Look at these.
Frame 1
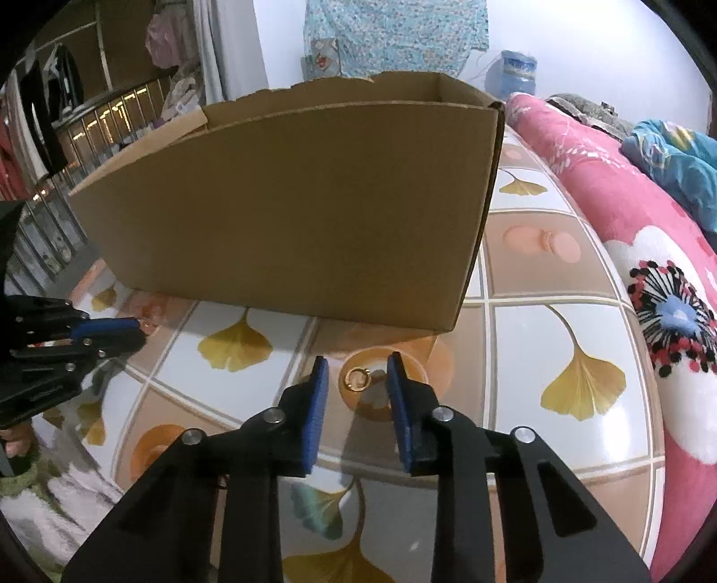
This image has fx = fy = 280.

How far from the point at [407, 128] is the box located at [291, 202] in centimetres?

4.8

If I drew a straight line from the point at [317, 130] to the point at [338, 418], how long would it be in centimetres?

11.6

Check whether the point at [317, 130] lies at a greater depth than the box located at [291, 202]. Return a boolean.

False

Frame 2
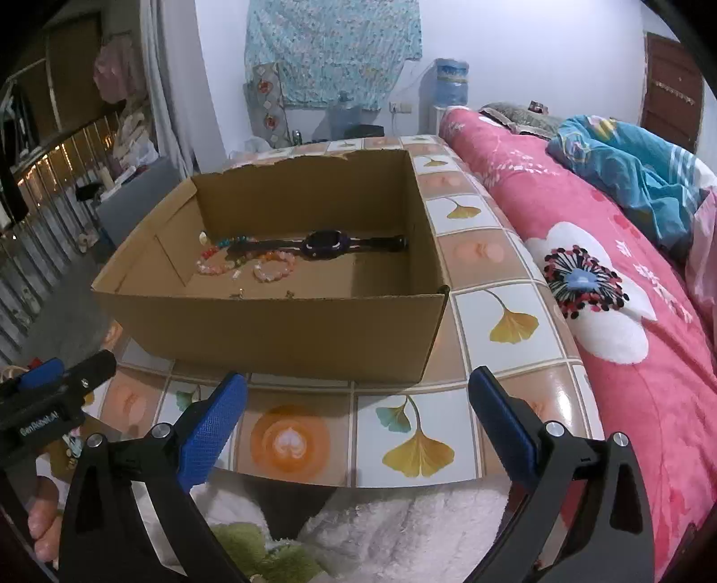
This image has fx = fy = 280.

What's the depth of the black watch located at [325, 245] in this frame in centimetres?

32.2

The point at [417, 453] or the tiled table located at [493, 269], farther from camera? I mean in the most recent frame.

tiled table located at [493, 269]

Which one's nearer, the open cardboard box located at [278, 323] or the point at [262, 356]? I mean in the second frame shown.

open cardboard box located at [278, 323]

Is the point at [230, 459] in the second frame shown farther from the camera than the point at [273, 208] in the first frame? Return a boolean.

True

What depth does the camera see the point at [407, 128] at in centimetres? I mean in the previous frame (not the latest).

6.5

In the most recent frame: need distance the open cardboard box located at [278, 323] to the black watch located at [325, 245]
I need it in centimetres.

18.2

